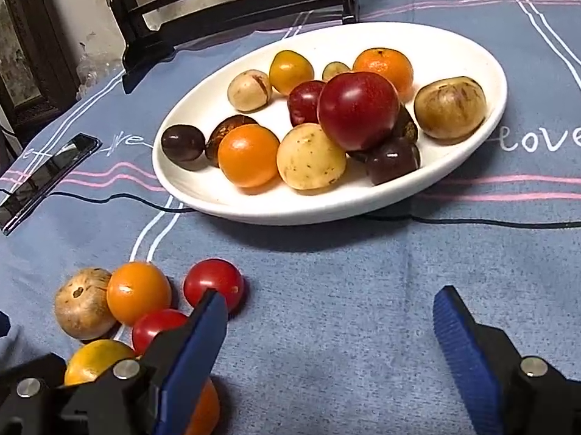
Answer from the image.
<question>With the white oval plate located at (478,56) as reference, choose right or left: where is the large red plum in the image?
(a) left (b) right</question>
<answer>(a) left</answer>
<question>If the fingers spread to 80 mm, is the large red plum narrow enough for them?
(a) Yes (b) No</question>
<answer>(a) Yes</answer>
